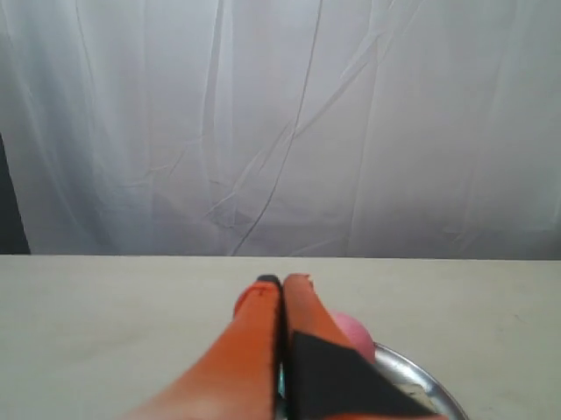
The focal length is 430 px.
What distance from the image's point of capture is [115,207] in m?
0.820

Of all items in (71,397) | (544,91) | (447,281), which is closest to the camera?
(71,397)

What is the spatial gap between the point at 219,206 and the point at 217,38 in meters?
0.311

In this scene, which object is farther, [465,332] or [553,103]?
[553,103]

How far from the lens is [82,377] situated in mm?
448

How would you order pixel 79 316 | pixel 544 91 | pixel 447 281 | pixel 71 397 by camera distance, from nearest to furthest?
1. pixel 71 397
2. pixel 79 316
3. pixel 447 281
4. pixel 544 91

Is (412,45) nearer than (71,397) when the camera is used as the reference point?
No

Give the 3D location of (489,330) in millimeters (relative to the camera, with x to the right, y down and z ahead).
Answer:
(297, 197, 614)

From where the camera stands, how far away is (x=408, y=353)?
543 mm

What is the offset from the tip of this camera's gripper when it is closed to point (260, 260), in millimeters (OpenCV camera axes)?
(-33, 86, 610)

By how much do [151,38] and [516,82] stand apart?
680 millimetres

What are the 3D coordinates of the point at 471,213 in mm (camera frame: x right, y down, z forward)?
(412, 50, 932)

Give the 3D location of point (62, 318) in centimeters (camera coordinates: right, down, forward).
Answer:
(-26.4, 15.7, 53.1)

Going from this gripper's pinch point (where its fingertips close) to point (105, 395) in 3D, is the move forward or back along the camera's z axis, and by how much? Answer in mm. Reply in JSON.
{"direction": "forward", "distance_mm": 310}

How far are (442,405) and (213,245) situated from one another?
531mm

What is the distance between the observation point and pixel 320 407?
61 mm

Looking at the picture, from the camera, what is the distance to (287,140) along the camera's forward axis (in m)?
0.814

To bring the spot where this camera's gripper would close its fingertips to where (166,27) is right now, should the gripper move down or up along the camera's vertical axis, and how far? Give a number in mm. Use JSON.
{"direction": "up", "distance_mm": 299}

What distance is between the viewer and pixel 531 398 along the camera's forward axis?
1.622 feet

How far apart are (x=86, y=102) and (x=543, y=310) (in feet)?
2.690

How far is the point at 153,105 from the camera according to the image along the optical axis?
75.5cm

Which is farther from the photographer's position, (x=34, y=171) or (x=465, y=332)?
(x=34, y=171)

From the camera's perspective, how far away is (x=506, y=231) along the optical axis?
0.962 metres

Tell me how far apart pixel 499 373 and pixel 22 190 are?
0.818m

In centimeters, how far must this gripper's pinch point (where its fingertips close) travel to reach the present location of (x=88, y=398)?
39.5

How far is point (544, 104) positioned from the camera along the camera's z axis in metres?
0.863

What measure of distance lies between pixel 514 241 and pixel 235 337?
104.3 cm
